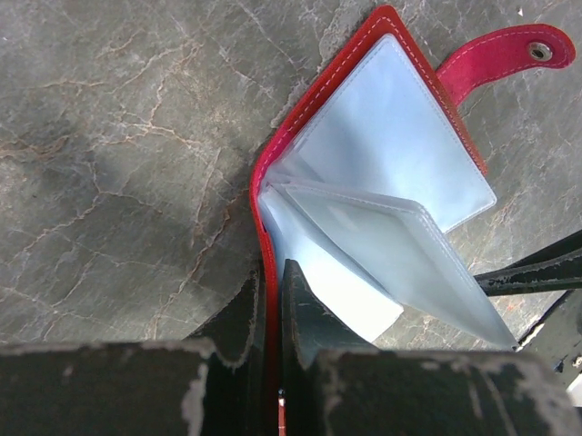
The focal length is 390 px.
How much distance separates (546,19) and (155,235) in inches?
8.01

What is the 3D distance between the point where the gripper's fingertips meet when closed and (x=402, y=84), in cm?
8.7

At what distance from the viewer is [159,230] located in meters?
0.132

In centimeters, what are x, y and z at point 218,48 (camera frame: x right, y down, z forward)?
(-2.3, -5.3, 12.2)

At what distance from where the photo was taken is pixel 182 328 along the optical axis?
5.85 inches

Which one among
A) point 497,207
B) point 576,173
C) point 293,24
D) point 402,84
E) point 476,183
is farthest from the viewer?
point 576,173

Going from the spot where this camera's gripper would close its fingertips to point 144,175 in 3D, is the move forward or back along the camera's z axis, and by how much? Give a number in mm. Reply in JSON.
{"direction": "back", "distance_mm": 26}

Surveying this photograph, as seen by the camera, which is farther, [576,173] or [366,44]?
[576,173]

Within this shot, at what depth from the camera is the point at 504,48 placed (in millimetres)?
171

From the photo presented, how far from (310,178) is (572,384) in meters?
0.367

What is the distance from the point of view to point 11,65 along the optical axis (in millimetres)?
98

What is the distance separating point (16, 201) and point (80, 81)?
3.9 cm

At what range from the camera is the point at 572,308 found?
31.3 cm

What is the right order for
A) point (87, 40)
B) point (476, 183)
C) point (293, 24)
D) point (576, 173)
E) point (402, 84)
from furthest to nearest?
1. point (576, 173)
2. point (476, 183)
3. point (402, 84)
4. point (293, 24)
5. point (87, 40)

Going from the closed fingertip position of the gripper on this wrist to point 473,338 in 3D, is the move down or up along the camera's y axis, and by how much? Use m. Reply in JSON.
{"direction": "down", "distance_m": 0.059}

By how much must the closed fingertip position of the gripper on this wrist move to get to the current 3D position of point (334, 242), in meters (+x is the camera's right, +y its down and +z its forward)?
(0.022, -0.010, 0.004)

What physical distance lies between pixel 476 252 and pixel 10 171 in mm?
220

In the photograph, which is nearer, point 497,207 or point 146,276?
point 146,276

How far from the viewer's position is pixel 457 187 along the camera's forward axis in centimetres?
18.9

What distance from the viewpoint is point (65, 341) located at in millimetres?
129

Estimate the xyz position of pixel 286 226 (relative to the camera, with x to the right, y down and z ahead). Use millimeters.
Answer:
(-2, 3, 143)

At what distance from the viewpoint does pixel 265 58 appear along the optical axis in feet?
0.426

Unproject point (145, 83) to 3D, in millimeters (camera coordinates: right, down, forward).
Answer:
(-43, -40, 115)

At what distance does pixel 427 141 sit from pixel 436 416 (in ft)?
0.511

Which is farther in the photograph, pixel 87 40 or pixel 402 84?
pixel 402 84

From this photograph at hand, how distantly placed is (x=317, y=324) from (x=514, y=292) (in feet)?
0.251

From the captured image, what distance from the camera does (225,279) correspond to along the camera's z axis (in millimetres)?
151
